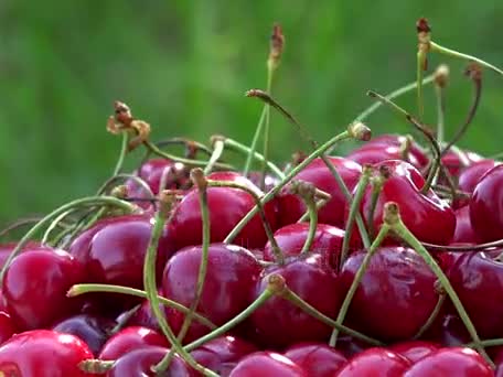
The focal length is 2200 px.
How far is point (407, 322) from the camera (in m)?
0.466
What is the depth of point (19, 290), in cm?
50.4
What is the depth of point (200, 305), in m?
0.474
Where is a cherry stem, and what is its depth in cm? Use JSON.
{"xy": [137, 294], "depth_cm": 47.9}
